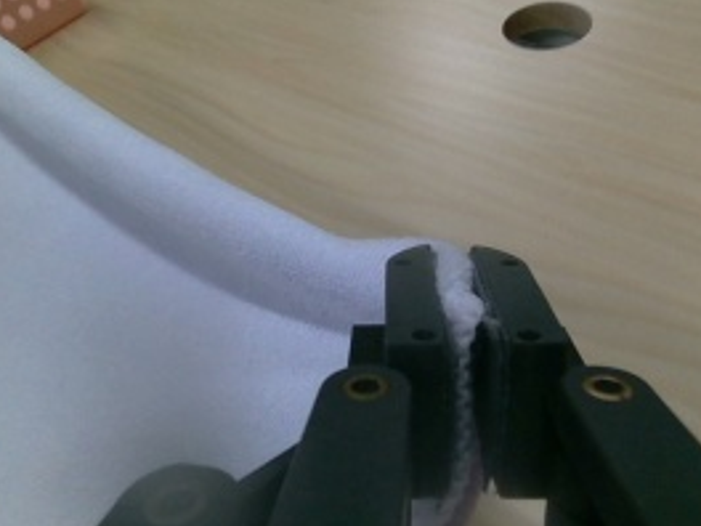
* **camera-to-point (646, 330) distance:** 19.1cm
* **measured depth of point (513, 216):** 23.7cm
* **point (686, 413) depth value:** 17.1cm
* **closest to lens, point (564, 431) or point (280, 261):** point (564, 431)
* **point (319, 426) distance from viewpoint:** 6.4cm
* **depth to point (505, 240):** 23.0cm
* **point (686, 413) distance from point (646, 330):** 3.1cm
